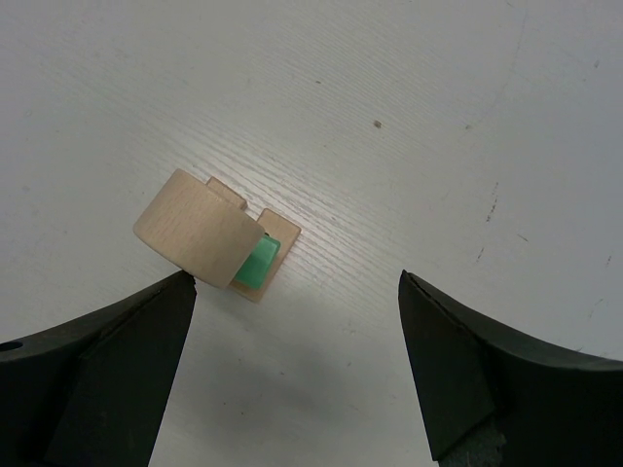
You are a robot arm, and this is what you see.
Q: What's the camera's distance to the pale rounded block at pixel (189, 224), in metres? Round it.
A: 0.13
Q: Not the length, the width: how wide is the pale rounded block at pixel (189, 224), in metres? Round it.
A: 0.03
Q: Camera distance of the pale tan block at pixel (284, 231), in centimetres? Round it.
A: 26
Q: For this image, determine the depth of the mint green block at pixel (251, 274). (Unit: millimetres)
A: 215
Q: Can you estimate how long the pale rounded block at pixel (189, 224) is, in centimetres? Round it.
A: 4
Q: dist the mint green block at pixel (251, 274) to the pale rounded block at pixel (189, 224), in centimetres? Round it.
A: 9
